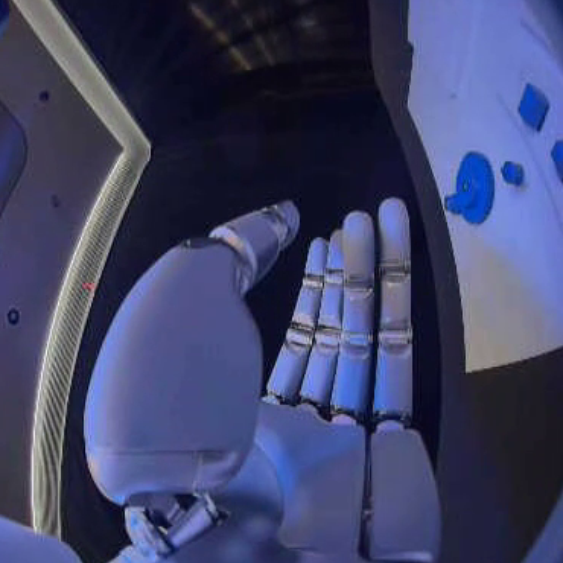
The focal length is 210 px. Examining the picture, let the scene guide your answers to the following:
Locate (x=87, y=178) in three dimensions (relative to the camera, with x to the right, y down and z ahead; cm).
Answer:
(-137.6, -61.3, 99.5)

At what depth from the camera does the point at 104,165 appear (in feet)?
3.64

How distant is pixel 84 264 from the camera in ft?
3.24

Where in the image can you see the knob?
(472,184)

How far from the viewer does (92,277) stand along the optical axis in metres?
1.03

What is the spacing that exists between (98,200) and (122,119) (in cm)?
62.4

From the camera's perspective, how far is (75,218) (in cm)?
93.8

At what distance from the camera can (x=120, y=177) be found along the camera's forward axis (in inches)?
47.17

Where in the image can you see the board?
(496, 268)

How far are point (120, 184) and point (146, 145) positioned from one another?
395mm

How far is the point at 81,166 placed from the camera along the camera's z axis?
0.94m

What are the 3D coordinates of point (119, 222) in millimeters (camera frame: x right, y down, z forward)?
(-1175, -355, 1193)

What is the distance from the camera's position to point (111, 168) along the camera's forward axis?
1174 mm

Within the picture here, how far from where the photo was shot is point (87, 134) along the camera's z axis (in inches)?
36.80
